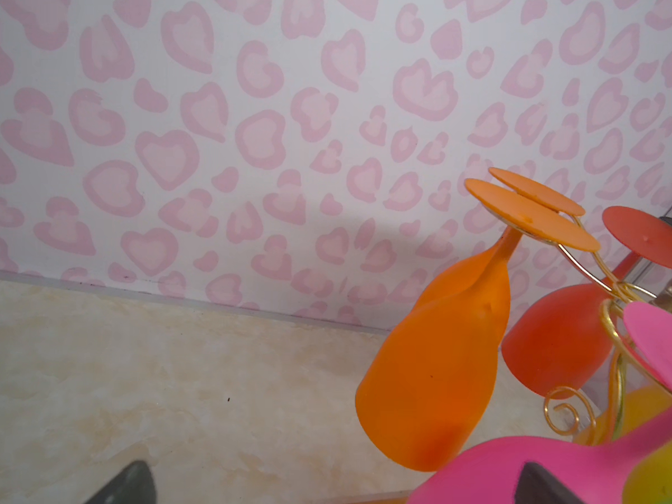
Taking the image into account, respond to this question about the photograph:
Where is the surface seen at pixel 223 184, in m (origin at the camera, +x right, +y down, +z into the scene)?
(-0.154, -0.084, 0.513)

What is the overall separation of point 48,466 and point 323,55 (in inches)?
19.33

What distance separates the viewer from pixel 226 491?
1.178 feet

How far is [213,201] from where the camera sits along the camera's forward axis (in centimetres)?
52.0

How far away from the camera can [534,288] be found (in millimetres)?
777

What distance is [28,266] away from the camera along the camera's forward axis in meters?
0.497

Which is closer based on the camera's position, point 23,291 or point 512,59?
point 23,291

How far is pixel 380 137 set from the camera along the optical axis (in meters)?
0.541

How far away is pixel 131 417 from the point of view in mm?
382

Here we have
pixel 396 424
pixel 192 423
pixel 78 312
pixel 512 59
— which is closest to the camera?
pixel 396 424

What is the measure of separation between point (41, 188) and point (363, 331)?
1.666 feet

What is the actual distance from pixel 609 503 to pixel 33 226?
610 mm

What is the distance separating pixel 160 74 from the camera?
434mm

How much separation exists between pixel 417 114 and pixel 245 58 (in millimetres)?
239

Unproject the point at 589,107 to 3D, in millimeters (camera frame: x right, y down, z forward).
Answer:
(397, -210, 604)

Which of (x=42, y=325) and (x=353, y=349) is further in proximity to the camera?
(x=353, y=349)

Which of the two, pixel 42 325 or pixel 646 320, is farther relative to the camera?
pixel 42 325

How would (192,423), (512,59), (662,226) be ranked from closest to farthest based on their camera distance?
(662,226) → (192,423) → (512,59)

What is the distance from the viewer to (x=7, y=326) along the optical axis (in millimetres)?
411

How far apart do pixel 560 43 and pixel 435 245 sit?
0.320 meters

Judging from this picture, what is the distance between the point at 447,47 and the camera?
0.506 m

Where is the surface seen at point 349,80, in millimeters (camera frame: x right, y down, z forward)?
(17, -205, 494)

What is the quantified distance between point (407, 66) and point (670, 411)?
460 mm
